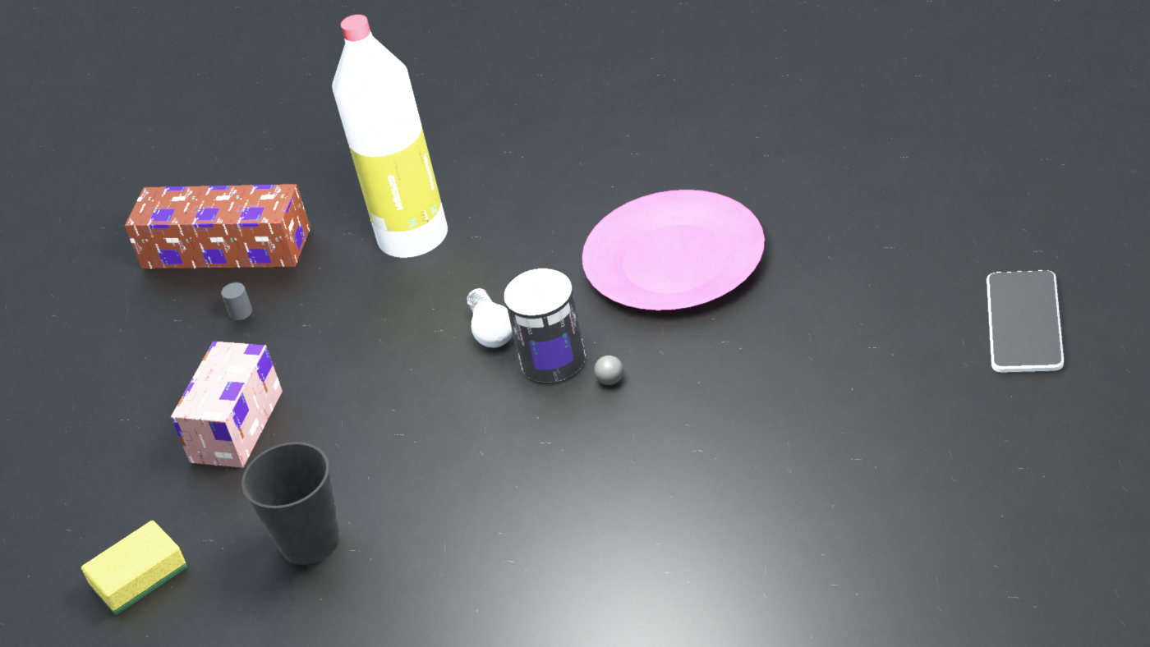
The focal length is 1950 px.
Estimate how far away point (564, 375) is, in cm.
214.7
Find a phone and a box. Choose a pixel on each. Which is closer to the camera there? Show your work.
Phone: pixel (1024, 322), depth ≈ 209.9 cm
Box: pixel (218, 227), depth ≈ 235.0 cm
Comparison: 209.9 < 235.0
Answer: phone
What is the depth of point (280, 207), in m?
2.351
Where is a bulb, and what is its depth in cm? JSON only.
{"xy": [489, 320], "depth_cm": 218.0}
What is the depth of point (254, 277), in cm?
237.4
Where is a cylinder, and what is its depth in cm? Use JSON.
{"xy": [236, 301], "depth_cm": 230.0}
